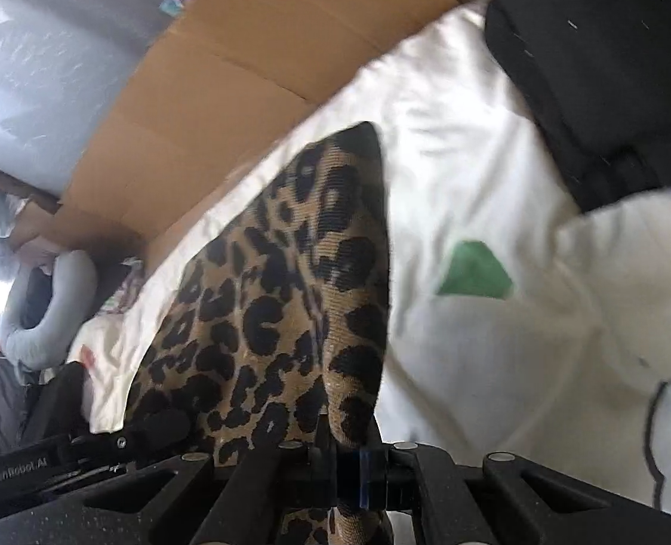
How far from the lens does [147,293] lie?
0.673m

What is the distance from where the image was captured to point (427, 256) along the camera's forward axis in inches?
11.55

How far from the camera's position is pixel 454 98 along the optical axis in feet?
1.069

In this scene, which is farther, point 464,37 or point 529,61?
point 464,37

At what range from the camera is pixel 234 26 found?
1.339ft

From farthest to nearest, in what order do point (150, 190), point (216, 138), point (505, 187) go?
point (150, 190) > point (216, 138) > point (505, 187)

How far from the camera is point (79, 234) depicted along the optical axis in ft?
2.675

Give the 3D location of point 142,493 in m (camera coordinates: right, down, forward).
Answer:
(-0.037, 0.040, 0.070)

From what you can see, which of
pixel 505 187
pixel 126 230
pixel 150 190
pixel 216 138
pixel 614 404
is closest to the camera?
pixel 614 404

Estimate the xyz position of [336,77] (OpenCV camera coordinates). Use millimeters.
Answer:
(0, -228, 482)

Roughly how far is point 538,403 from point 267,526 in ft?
0.556

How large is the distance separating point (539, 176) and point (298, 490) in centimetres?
22.4

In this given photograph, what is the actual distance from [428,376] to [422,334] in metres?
0.028

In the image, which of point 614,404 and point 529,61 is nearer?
point 614,404

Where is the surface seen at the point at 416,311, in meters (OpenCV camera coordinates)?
(0.052, 0.025, 0.283)

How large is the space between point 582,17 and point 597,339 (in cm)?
20.5

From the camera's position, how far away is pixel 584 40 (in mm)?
214

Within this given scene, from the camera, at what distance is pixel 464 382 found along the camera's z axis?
233 mm

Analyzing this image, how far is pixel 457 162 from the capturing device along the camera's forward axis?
0.299 meters

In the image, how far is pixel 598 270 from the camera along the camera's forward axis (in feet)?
0.662

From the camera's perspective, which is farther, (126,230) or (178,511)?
(126,230)

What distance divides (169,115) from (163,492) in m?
0.583

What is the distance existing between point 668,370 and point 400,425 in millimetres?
157
